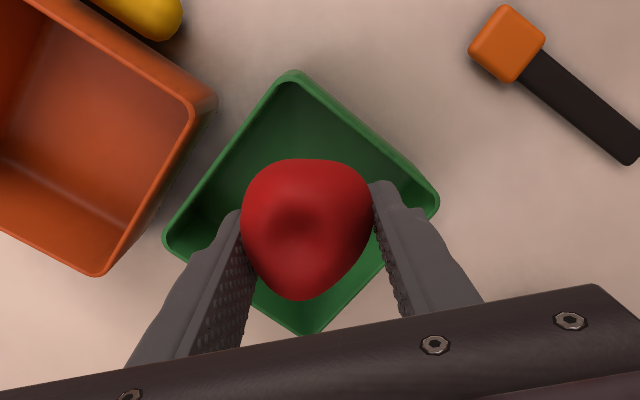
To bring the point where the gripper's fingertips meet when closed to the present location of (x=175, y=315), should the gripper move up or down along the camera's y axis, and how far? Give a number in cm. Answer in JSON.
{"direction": "down", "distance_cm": 2.1}

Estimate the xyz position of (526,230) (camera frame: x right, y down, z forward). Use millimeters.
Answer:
(146, 22, 298)

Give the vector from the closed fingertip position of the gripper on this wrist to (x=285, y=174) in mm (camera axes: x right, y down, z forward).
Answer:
(-9, -18, -43)

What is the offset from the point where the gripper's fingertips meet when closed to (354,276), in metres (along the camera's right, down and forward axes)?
(0.024, 0.038, 0.072)

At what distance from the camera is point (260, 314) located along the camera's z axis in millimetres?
320

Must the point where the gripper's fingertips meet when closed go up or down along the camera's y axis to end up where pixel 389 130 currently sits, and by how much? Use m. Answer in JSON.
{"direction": "up", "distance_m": 0.054}

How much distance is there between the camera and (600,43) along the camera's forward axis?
10.07 inches

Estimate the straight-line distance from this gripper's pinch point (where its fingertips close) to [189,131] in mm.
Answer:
81

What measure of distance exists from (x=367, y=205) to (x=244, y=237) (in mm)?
45

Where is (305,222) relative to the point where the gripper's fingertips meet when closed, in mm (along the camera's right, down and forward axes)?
(-2, -1, -44)

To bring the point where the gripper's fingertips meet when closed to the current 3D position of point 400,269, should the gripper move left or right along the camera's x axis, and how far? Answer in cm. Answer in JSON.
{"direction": "right", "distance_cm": 2.4}

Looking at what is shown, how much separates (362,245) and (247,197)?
4.5 cm

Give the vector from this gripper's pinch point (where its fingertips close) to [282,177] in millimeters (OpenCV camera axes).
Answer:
(-10, -17, -44)

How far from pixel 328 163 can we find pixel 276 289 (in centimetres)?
4.9

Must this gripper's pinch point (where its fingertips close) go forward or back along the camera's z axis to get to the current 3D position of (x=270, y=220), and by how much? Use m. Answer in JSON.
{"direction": "back", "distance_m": 0.045}

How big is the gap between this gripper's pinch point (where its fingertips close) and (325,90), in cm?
10.4

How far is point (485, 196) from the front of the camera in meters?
0.29

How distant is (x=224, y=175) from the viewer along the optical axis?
0.915 feet

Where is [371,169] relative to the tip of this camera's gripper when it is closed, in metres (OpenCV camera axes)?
(0.037, -0.029, 0.093)

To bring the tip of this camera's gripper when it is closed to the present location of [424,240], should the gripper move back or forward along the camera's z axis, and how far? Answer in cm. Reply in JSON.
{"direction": "back", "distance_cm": 6.5}
